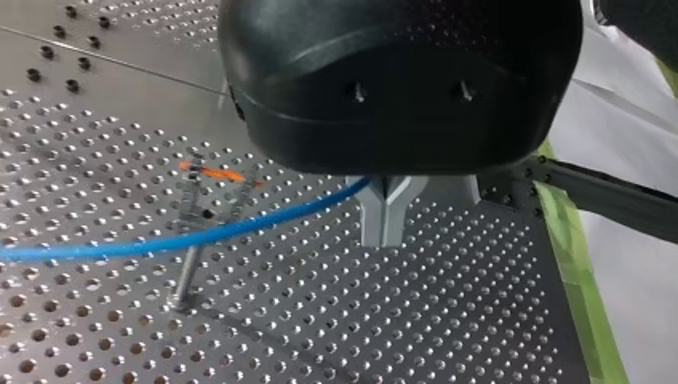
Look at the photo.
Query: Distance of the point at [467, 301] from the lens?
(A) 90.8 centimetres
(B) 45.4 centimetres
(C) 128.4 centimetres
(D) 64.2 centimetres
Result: B
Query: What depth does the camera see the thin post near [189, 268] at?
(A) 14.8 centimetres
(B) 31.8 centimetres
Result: B
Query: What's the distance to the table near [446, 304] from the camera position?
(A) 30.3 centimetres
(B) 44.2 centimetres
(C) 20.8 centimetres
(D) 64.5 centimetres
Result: B
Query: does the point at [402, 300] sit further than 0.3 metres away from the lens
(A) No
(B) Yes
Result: B
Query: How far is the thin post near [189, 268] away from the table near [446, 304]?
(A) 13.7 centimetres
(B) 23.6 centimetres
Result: B
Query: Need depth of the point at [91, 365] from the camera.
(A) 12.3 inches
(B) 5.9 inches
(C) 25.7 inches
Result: A
